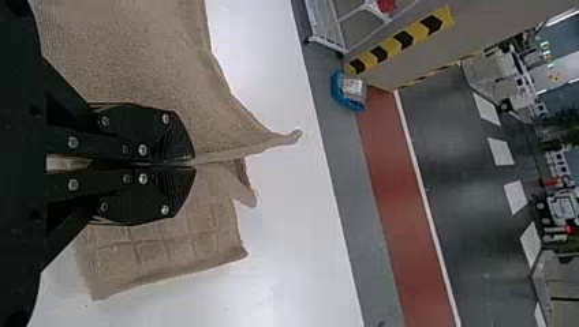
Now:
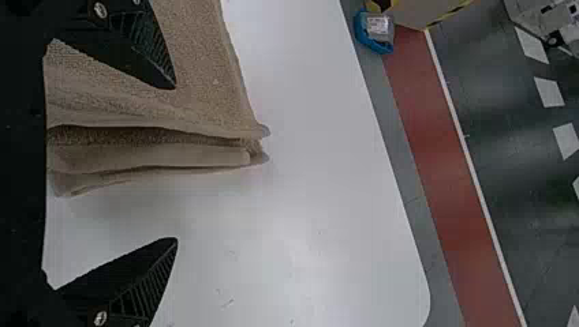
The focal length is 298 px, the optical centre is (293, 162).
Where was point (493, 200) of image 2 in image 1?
[448, 252]
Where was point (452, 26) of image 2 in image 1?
[419, 88]
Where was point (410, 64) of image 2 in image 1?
[379, 121]
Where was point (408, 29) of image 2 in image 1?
[380, 90]
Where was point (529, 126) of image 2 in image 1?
[482, 182]
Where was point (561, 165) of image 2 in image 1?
[510, 219]
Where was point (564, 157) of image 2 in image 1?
[513, 212]
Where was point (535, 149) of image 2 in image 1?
[488, 204]
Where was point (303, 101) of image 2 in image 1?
[281, 204]
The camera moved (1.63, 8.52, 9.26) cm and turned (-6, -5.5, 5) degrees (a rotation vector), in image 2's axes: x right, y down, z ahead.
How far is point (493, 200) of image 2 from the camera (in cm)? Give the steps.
Match in image 1: (448, 252)
Lens distortion: small
Corrected for the turn = (448, 252) rotated by (6, 5.5, -5) degrees = (488, 208)
Parallax in y = 208 - 200 = 8 px, too small to triangulate
Estimated depth: about 270.6 cm
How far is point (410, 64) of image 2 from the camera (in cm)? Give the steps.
Match in image 1: (379, 121)
Lens distortion: small
Corrected for the turn = (379, 121) rotated by (6, 5.5, -5) degrees = (408, 78)
Parallax in y = 78 - 64 = 14 px
Pixels from centre = 78 - 162 = -84 px
Depth = (focal length * move down - pixels from centre * move ahead) / parallax = (298 * 8.52 - (-84) * 9.26) / 14 = (2538.96 - (-777.84)) / 14 = 3316.8 / 14 = 236.9 cm
